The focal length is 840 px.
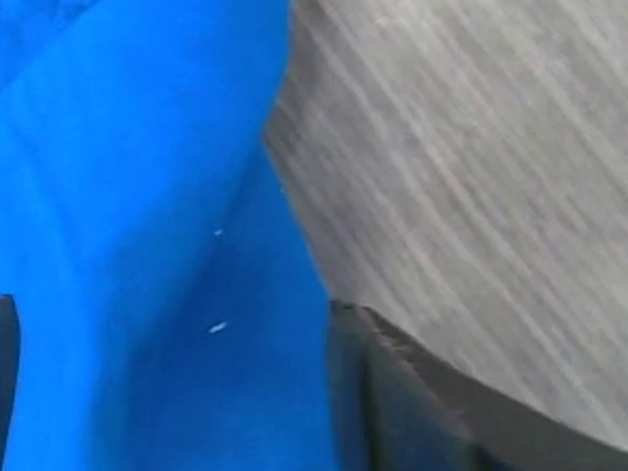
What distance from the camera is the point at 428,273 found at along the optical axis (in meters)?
0.180

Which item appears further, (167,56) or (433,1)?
(433,1)

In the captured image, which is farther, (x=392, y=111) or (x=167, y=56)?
(x=392, y=111)

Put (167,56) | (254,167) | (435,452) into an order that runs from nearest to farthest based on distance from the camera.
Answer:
(435,452) → (167,56) → (254,167)

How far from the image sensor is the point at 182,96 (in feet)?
0.512

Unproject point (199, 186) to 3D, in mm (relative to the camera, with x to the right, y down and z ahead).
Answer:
(-22, -9, 159)

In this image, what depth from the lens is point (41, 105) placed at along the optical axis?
16.2cm

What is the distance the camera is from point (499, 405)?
99 mm

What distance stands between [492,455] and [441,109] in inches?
4.24

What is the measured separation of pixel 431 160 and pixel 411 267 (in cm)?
2.3

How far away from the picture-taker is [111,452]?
167 millimetres

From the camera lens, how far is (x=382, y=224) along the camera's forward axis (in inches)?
7.14

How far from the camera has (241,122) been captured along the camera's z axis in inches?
6.29

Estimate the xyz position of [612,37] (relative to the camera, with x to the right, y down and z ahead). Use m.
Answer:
(0.058, -0.039, 0.174)

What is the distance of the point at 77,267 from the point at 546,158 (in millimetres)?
97

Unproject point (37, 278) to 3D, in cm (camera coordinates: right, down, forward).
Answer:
(-5.9, 0.9, 17.3)

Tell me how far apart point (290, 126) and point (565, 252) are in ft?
0.203

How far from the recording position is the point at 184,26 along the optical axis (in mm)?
155

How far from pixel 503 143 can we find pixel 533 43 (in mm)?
21

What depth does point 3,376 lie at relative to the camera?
13.1 cm

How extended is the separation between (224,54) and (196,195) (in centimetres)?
2.7

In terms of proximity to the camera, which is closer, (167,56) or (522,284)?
(167,56)

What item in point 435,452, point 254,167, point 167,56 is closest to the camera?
point 435,452
